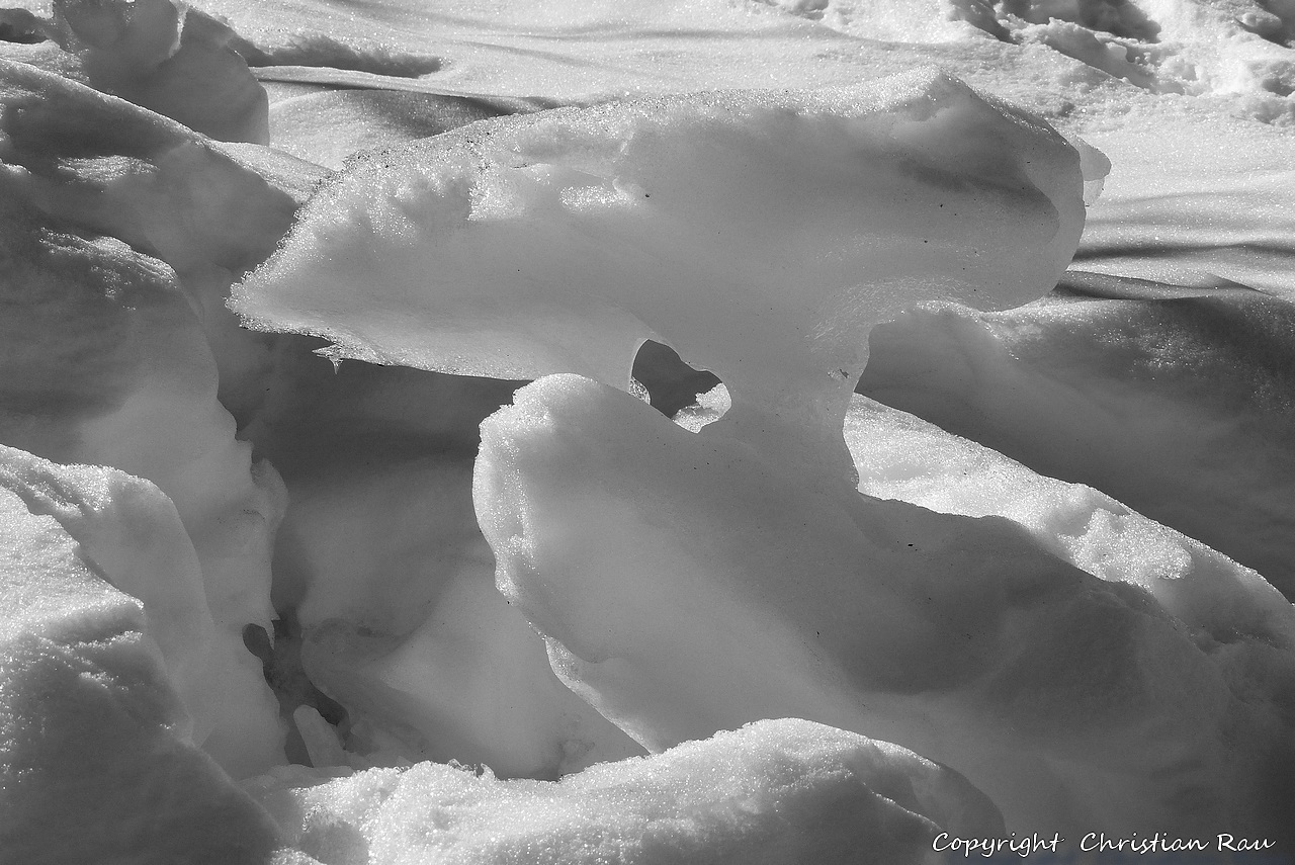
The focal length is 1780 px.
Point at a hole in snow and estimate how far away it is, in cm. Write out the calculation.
Position in the image: (670, 378)
Opposite edges: (636, 355), (696, 397)
Span in the image = √((696 - 636)² + (397 - 355)²) = 73 px
True span ≈ 4.0 cm
Distance = focal length × true span / span in the image = 1780 × 4.0 / 73 = 97.5 cm
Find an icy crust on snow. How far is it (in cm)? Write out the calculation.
Position in the image: (684, 240)
Opposite edges: (237, 291), (1078, 201)
Span in the image = √((1078 - 237)² + (291 - 201)²) = 846 px
True span ≈ 35.2 cm
Distance = focal length × true span / span in the image = 1780 × 35.2 / 846 = 74.1 cm
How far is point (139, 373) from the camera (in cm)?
78.5
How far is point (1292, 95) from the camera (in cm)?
133.6
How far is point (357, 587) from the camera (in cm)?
82.7
